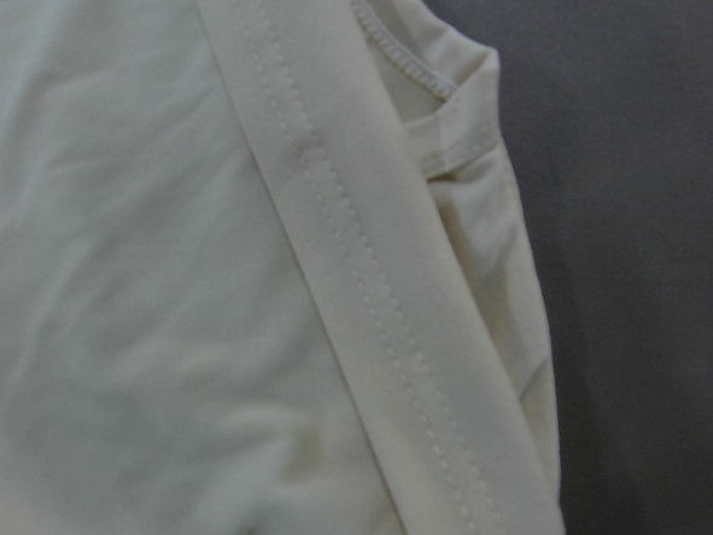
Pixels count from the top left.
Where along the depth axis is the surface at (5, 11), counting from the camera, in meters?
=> That's 0.176 meters.
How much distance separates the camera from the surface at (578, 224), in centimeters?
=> Estimated at 14.3 centimeters.
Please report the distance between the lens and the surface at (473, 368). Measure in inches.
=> Maybe 5.3 inches.
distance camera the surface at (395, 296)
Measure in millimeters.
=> Estimated at 141 millimeters.
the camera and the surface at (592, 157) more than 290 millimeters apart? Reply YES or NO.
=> NO.
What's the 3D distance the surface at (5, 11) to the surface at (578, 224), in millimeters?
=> Straight line: 186 millimeters.
